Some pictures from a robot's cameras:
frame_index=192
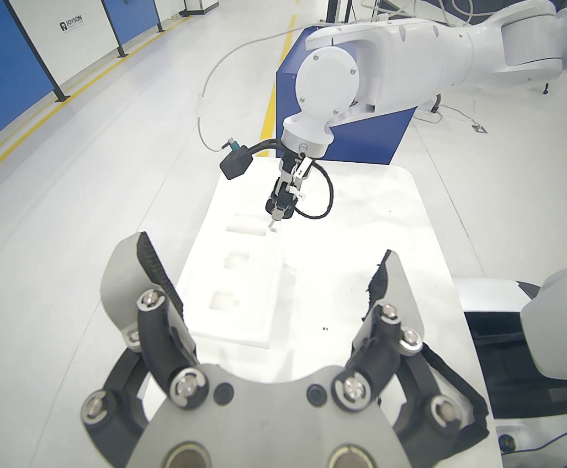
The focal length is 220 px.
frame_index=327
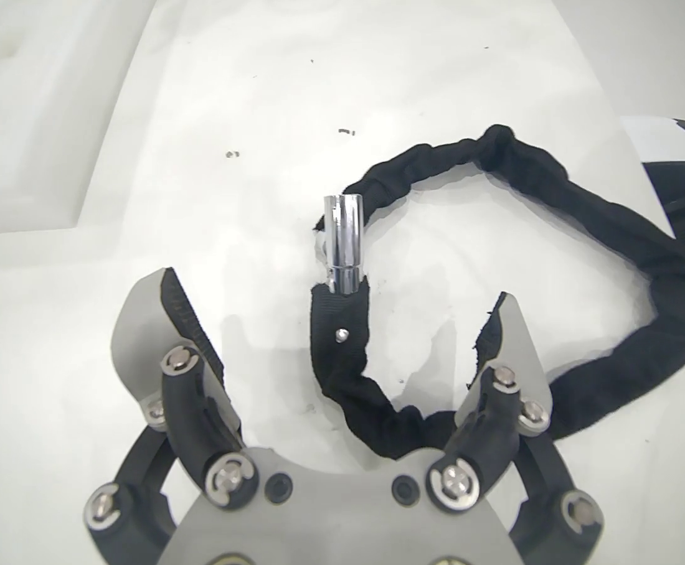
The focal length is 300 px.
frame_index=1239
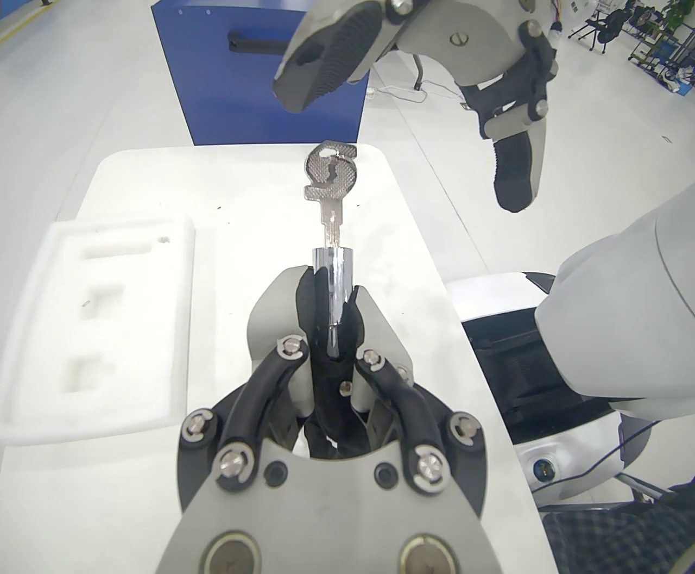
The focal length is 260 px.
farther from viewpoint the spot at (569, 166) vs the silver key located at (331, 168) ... the spot at (569, 166)
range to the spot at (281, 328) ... 4 in
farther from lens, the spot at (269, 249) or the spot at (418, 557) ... the spot at (269, 249)
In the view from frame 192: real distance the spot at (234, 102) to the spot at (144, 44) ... 115 in
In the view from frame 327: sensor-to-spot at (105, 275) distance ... 7 in
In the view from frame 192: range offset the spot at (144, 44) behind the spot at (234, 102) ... 48 in
